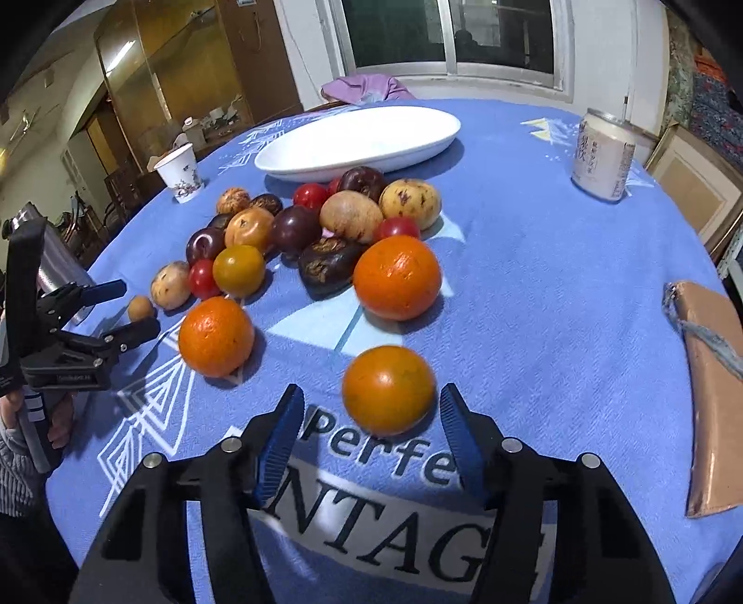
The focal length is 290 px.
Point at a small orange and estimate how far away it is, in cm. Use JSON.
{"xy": [388, 382], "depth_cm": 10.2}
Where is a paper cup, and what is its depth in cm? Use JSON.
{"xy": [179, 170], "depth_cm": 32.4}
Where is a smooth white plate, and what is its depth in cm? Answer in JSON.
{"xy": [388, 139], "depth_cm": 33.1}
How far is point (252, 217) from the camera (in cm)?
19.9
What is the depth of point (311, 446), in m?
0.121
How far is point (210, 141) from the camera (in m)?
1.039
